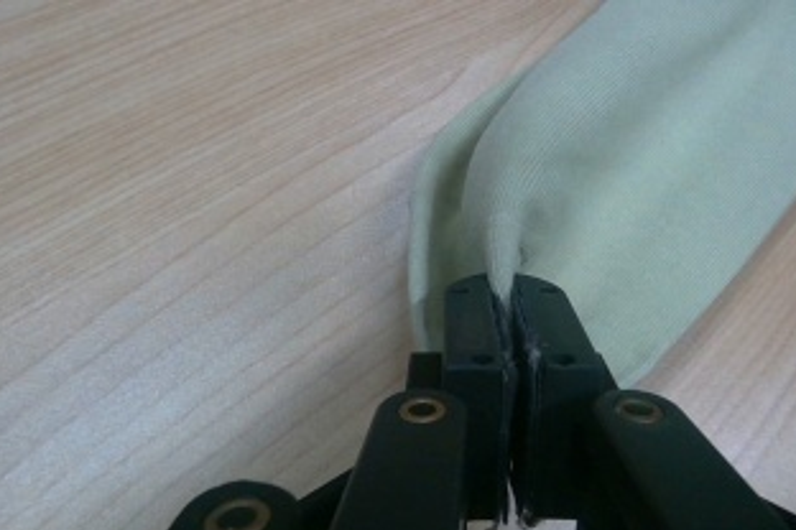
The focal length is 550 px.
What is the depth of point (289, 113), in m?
0.141
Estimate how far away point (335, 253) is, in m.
0.130
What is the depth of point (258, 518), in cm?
5.9
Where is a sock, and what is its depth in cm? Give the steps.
Pixel: (613, 177)
Opposite edges: (556, 49), (749, 253)
Size in pixels = √((749 − 556)² + (253 − 49)²) = 281 px
Physical size ≈ 6.8 cm
Distance = focal length × physical size ÷ size in pixels = 550 × 6.8 ÷ 281 = 13.3 cm
